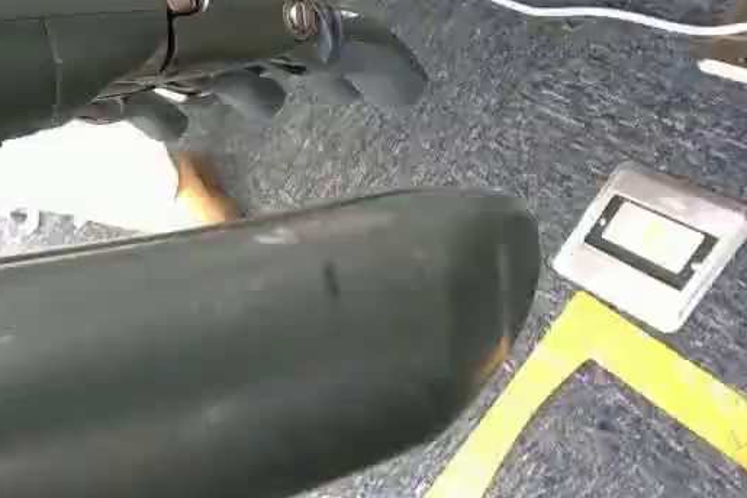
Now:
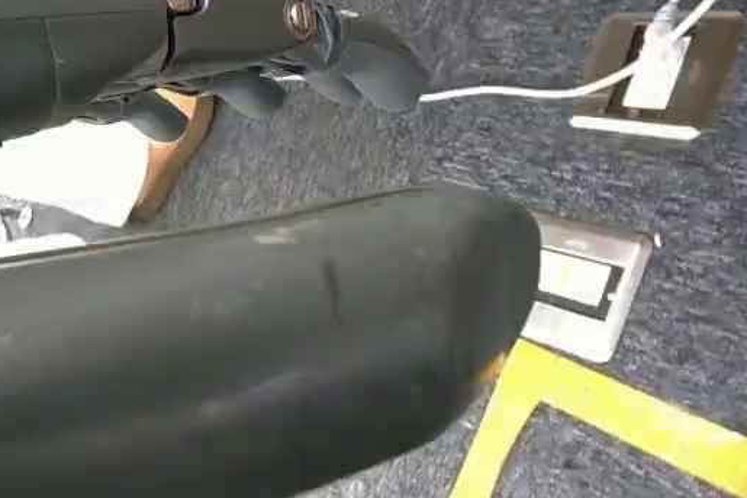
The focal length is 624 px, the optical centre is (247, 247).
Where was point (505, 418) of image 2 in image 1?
[547, 369]
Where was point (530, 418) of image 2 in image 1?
[574, 374]
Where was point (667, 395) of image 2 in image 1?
[730, 379]
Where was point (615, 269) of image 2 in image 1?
[709, 238]
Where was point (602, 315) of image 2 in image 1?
[680, 284]
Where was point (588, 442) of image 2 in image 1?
[630, 408]
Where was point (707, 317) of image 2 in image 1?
out of view
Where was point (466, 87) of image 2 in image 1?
[586, 7]
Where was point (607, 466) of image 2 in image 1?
[644, 436]
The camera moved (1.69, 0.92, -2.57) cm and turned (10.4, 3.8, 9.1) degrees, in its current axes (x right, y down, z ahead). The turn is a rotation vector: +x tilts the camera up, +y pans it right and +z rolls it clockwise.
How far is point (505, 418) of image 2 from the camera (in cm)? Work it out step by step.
Match in image 1: (547, 369)
Lens distortion: small
With the camera's turn undone = (547, 369) rotated by (-10.4, -3.8, -9.1) degrees = (535, 438)
Parallax in x = 535 − 505 = 30 px
Pixels from centre = 535 − 247 = 288 px
Depth = (focal length × move right − pixels from centre × move ahead) ÷ parallax = (624 × 1.69 − 288 × (-2.57)) ÷ 30 = (1054.56 − (-740.16)) ÷ 30 = 1794.72 ÷ 30 = 59.8 cm
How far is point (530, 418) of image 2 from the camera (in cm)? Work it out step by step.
Match in image 1: (574, 374)
Lens distortion: small
With the camera's turn undone = (574, 374) rotated by (-10.4, -3.8, -9.1) degrees = (562, 439)
Parallax in x = 562 − 530 = 32 px
Pixels from centre = 562 − 247 = 315 px
Depth = (focal length × move right − pixels from centre × move ahead) ÷ parallax = (624 × 1.69 − 315 × (-2.57)) ÷ 32 = (1054.56 − (-809.55)) ÷ 32 = 1864.11 ÷ 32 = 58.3 cm
